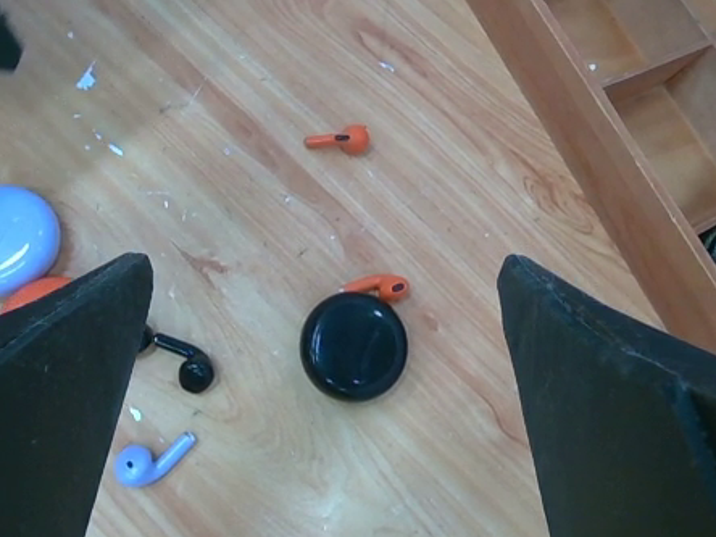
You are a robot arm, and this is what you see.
Still short of the orange earbud located at (392,286) after the jaws advance 4 inches straight ahead?
Nope
How far to the left or right of where the gripper is pointing is the orange earbud located at (392,286), in inches? No need to be exact. Say it as you would aloud.
Right one inch
Must the end effector translate rightward to align with the black earbud located at (195,371)?
Nope
The lilac earbud located at (137,468) - right of the hand or not?
Nope
